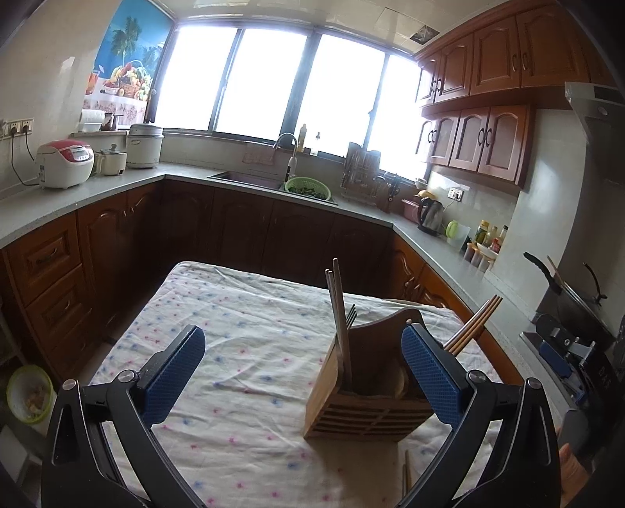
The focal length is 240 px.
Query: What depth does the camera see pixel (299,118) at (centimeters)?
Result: roughly 179.5 cm
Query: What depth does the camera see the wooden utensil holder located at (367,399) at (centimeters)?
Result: roughly 19.8 cm
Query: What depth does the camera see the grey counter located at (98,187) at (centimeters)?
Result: roughly 76.1 cm
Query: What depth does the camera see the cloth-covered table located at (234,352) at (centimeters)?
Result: roughly 34.8 cm
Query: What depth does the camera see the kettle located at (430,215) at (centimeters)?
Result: roughly 139.8 cm
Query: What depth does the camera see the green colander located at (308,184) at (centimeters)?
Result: roughly 165.1 cm
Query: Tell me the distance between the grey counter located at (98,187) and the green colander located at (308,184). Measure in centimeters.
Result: roughly 132.1 cm
